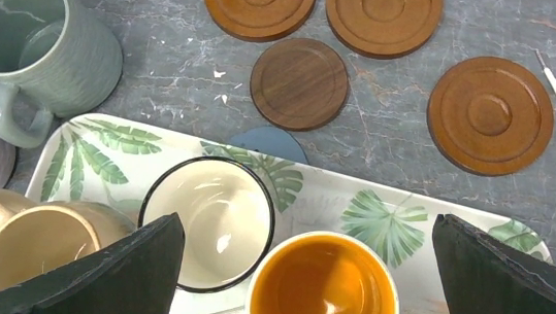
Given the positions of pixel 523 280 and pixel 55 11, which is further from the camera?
pixel 55 11

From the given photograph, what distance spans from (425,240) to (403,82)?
14.5 centimetres

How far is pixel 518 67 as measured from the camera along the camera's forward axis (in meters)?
0.389

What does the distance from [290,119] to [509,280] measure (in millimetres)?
322

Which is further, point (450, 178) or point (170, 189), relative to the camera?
point (450, 178)

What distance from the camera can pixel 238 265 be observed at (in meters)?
0.304

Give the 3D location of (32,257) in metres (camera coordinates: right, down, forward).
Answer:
(-0.181, 0.075, 0.340)

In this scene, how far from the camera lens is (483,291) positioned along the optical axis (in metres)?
0.103

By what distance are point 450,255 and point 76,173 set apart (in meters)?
0.368

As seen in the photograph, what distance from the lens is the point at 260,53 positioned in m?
0.428

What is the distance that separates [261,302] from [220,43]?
26.0 cm

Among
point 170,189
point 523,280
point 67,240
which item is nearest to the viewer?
point 523,280

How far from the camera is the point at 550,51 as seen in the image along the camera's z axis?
0.399m

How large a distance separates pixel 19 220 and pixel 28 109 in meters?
0.114

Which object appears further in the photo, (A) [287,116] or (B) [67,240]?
(A) [287,116]

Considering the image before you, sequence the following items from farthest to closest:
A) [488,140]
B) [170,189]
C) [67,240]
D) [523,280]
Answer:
[488,140]
[67,240]
[170,189]
[523,280]

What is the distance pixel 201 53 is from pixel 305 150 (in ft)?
0.455

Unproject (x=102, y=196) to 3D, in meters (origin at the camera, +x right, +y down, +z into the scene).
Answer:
(-0.154, 0.035, 0.406)

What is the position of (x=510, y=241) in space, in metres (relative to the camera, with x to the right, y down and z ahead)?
(0.196, 0.071, 0.360)

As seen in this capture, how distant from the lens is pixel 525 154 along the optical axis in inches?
14.57

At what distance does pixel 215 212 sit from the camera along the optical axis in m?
0.343

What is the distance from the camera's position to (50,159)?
1.343ft

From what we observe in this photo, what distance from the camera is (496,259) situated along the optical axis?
9.7 centimetres
